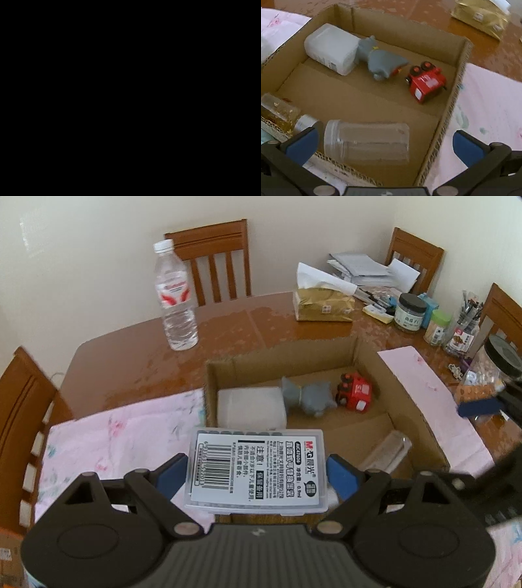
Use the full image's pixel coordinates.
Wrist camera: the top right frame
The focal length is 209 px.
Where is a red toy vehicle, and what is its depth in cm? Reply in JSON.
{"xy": [426, 83], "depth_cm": 27.9}
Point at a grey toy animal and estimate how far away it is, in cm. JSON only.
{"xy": [379, 61], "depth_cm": 28.7}
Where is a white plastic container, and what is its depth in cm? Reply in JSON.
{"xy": [332, 52], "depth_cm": 30.0}
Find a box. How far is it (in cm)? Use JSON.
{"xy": [393, 101], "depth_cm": 29.5}
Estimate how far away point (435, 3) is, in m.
0.503
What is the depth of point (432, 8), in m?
0.486
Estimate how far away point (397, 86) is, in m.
0.312
